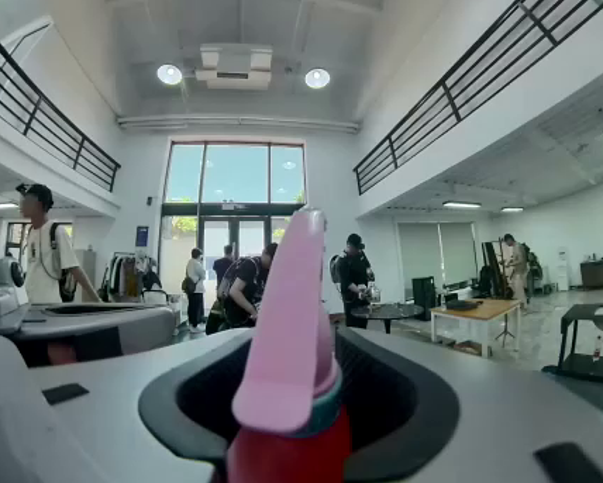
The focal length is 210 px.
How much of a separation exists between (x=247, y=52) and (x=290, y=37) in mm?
788

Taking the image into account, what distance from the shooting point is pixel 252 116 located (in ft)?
11.634

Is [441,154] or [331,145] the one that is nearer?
[441,154]

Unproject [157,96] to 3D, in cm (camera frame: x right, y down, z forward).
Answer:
(-315.4, -305.9, 346.5)

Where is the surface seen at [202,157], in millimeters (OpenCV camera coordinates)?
(-2029, -1687, 3886)

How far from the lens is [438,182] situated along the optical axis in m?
2.604

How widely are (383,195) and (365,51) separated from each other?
2.602 m

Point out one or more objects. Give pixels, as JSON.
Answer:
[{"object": "spray bottle", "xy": [283, 342]}]

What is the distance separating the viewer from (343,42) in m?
2.654

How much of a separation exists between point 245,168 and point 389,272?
351.5 cm

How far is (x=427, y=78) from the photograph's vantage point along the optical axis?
195.7 centimetres

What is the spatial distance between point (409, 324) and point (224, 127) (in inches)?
196.77

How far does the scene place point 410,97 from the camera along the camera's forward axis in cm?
233.7

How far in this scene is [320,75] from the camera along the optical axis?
276.5 cm

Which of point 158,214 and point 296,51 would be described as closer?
point 296,51

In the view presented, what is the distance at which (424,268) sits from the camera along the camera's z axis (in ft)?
13.725

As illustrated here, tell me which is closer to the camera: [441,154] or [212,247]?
[441,154]

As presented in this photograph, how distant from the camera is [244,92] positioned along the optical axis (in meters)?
3.690
